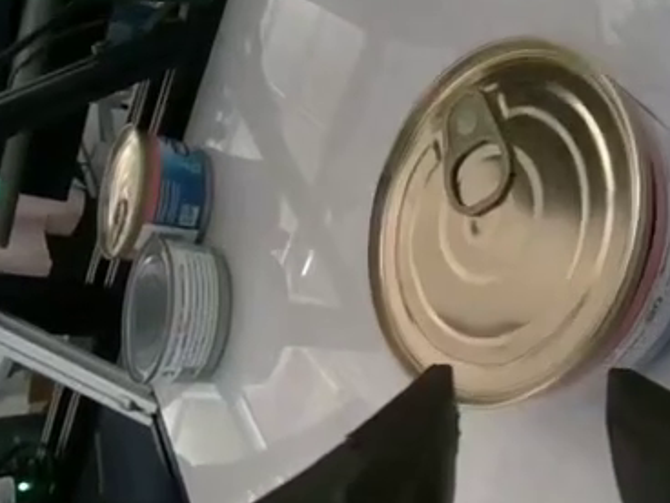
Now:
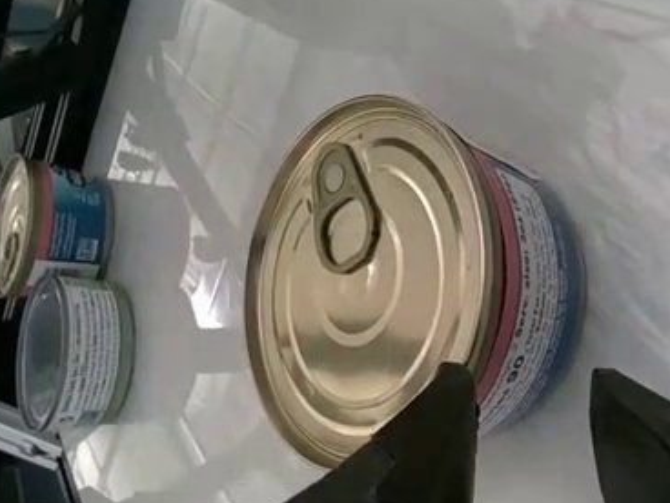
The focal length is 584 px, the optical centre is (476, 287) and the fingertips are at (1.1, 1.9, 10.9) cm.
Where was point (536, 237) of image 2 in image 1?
out of view
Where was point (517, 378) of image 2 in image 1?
[654, 319]
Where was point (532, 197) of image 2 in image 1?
[669, 145]
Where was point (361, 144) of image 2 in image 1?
[499, 89]
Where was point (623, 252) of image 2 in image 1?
out of view
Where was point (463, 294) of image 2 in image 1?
[610, 231]
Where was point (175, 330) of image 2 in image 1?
[268, 297]
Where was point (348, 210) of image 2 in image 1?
[482, 153]
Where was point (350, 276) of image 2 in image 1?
[480, 218]
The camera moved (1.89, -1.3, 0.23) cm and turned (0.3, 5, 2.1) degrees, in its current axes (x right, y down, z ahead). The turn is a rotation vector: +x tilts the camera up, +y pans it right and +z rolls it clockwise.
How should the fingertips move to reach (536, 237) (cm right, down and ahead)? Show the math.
Match in image 1: out of view, so can't triangulate
Depth: about 13.1 cm
Right of the camera = (x - centre x) * depth / focal length = (536 - 476) * 13.1 / 584 = 1.3 cm
Down from the camera = (y - centre y) * depth / focal length = (237 - 287) * 13.1 / 584 = -1.1 cm
Offset = (right, down, depth) - fingertips = (1.3, -1.1, 13.1) - (1.1, 1.9, 10.9) = (0.2, -3.0, 2.2) cm
Between the fingers? no
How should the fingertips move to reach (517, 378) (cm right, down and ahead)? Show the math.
Match in image 1: (654, 319)
Lens distortion: small
With the camera's turn undone = (654, 319) rotated by (-0.3, -5, -2.1) degrees = (601, 316)
Parallax in x = 601 - 517 = 84 px
Pixels from centre = 601 - 476 = 125 px
Depth = (focal length * move right - pixels from centre * move ahead) / parallax = (584 * 1.89 - 125 * 0.23) / 84 = (1103.76 - 28.75) / 84 = 1075.01 / 84 = 12.8 cm
Right of the camera = (x - centre x) * depth / focal length = (517 - 476) * 12.8 / 584 = 0.9 cm
Down from the camera = (y - centre y) * depth / focal length = (378 - 287) * 12.8 / 584 = 2.0 cm
Offset = (right, down, depth) - fingertips = (0.9, 2.0, 12.8) - (1.1, 1.9, 10.9) = (-0.2, 0.1, 1.9) cm
Between the fingers? no
